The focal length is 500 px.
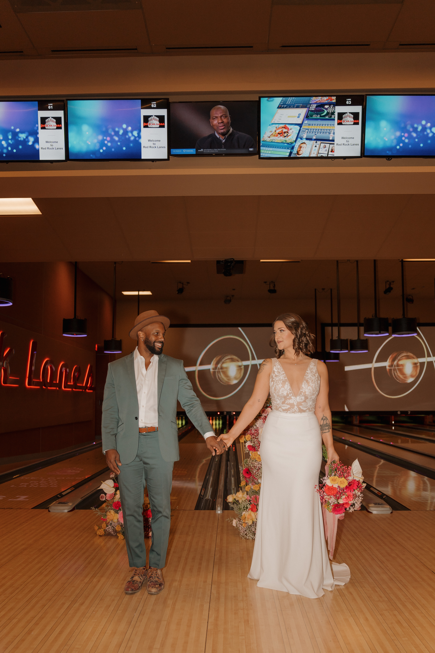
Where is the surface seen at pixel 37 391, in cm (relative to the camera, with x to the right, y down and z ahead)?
(-316, 113, 869)

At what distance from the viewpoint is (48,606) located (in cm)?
244

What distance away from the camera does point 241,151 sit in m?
3.96

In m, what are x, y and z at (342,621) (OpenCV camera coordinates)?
(0.57, 1.35, 2.26)

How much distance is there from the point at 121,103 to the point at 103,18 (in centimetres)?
59

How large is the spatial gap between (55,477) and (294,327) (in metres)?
4.48

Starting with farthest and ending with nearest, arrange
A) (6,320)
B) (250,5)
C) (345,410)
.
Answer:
(345,410) > (6,320) > (250,5)

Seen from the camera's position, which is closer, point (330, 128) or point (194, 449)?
point (330, 128)

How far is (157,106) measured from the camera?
3.99 meters

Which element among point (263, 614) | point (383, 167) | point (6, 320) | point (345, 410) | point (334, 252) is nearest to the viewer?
point (263, 614)

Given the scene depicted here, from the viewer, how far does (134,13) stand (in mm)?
3660

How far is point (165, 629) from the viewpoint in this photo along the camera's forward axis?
2.19m

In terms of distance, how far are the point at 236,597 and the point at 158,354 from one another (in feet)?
4.34

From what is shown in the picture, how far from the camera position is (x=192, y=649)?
2018 mm

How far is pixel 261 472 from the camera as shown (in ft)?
11.0

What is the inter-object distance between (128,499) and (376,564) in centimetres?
162

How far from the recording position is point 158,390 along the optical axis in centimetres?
264

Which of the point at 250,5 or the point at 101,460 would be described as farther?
the point at 101,460

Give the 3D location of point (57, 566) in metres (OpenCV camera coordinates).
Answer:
(-0.98, 1.46, 3.02)

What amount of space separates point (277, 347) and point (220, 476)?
3.88m

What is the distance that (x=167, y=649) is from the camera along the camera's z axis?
2010 millimetres

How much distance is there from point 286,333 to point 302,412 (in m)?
0.44
